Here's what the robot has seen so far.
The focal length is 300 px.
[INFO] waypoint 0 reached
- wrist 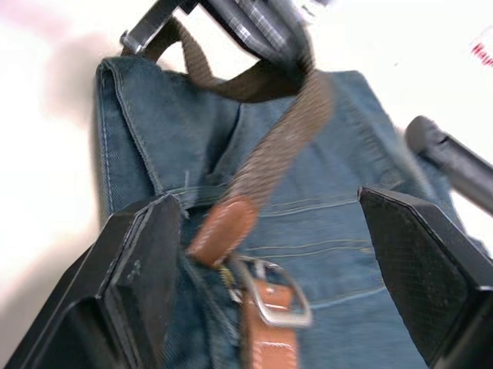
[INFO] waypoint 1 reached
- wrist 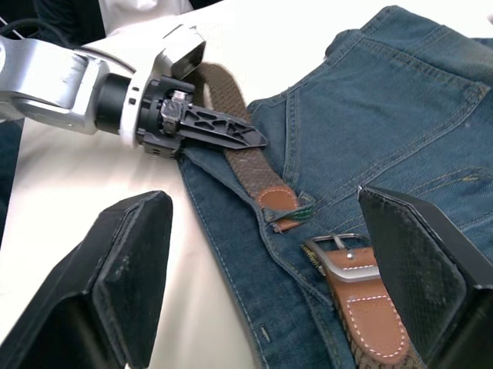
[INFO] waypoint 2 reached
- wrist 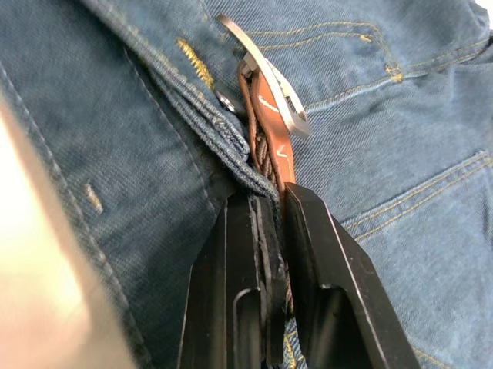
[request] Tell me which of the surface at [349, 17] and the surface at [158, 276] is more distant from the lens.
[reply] surface at [349, 17]
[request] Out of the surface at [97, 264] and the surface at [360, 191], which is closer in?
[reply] surface at [97, 264]
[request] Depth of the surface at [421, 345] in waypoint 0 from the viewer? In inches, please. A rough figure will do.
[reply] 3
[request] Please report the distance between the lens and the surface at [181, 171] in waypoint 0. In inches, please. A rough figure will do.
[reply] 7
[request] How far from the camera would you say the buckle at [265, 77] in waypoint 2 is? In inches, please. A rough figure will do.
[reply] 4
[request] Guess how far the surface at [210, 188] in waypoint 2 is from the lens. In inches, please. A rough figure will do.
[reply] 4
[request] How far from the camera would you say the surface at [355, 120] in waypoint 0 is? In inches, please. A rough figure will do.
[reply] 12
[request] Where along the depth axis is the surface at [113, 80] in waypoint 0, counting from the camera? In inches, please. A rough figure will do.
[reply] 8
